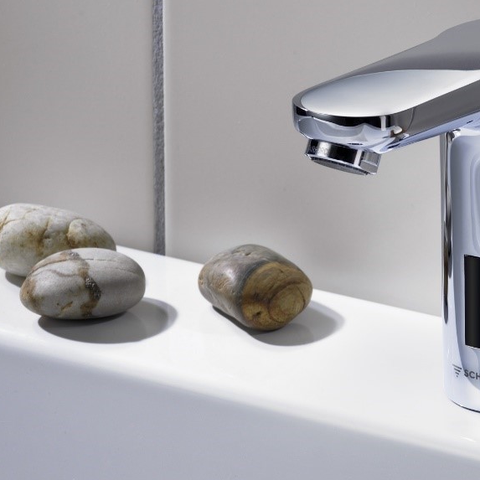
Across, is the brown pebble @ (255, 286) bigger than 2 centimetres? -> Yes
If you measured straight from the pebble @ (37, 234) to the brown pebble @ (255, 286) with a ruler, what would you get? Use centimeters. -> 11.8
